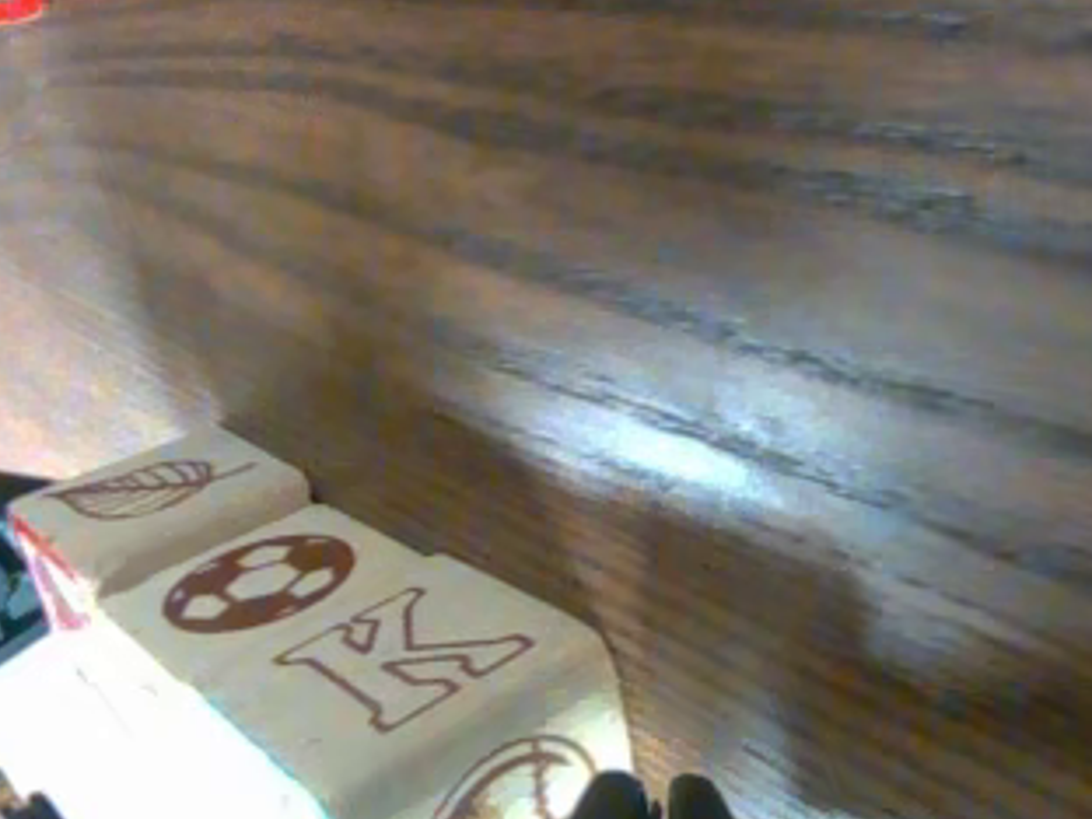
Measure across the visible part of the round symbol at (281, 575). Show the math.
Physical size: about 2.1 cm
Opposite edges: (165, 614), (351, 552)
Size in pixels = sqrt((351 - 165)^2 + (614 - 552)^2) = 196 px
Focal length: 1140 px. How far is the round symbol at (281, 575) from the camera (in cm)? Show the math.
Depth = focal length * physical size / size in pixels = 1140 * 2.1 / 196 = 12.2 cm
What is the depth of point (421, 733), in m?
0.10
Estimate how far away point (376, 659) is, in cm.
11.0
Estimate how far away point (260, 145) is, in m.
0.13
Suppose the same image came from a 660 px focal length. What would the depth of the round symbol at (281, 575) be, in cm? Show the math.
Depth = focal length * physical size / size in pixels = 660 * 2.1 / 196 = 7.1 cm
